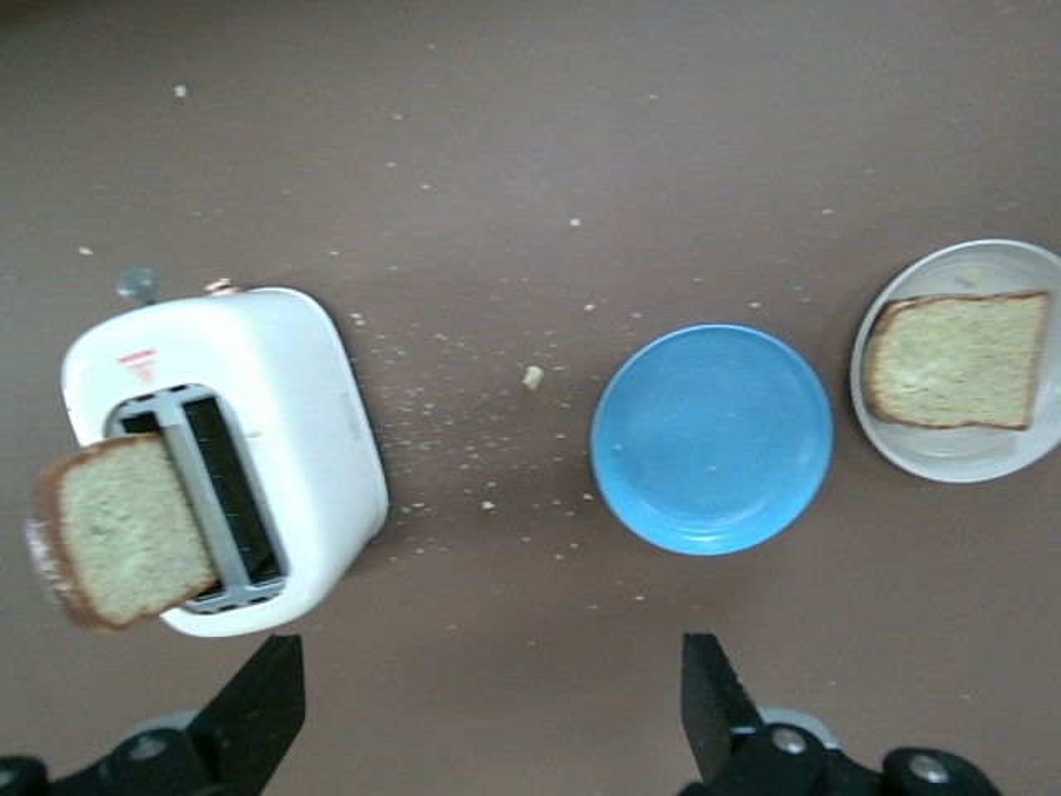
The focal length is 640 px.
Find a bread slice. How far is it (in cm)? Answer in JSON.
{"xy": [952, 360], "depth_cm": 51.7}
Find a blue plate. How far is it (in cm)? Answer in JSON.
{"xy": [713, 427], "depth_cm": 54.9}
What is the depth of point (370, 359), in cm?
54.9
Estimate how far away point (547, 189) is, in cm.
51.9
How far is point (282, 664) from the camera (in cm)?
13.7
